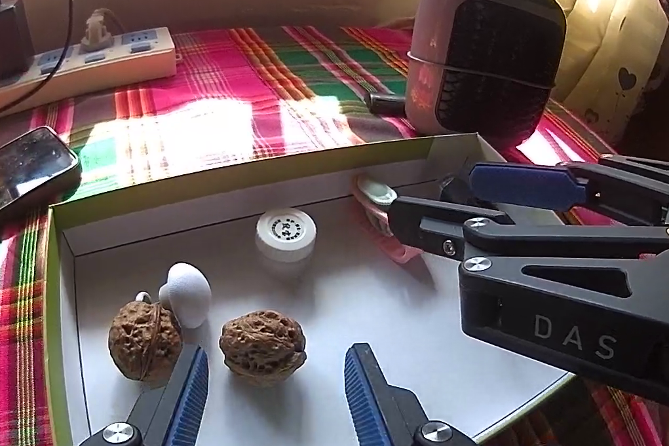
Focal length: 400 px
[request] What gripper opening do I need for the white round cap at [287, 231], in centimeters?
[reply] About 2.6 centimeters.
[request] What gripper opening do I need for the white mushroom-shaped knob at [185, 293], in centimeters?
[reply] About 2.3 centimeters.
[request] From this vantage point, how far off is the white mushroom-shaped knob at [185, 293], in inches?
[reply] About 5.9 inches.
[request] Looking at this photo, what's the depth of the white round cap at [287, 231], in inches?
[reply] About 7.0 inches.
